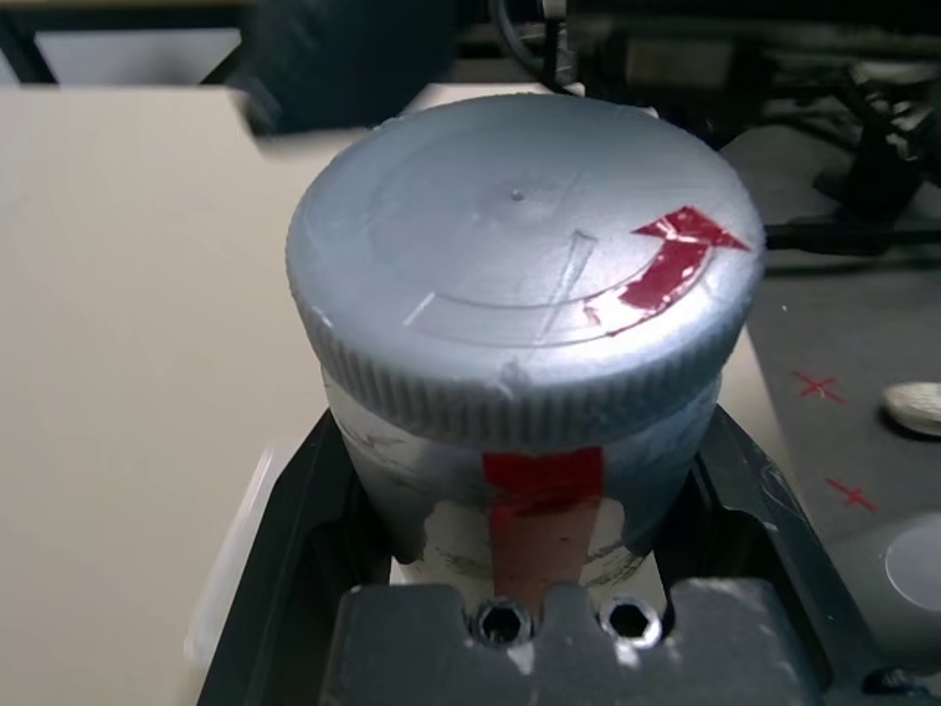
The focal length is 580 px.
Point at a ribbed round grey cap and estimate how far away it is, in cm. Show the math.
Location: (524, 272)
Edges: (288, 272), (759, 272)
Apparent size = 759 − 288 = 471 px
Physical size ≈ 5.8 cm
Distance from the camera = focal length × physical size ÷ apparent size = 580 × 5.8 ÷ 471 = 7.1 cm
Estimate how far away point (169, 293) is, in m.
0.386
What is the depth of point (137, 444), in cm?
29.9
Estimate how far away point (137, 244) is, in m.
0.424
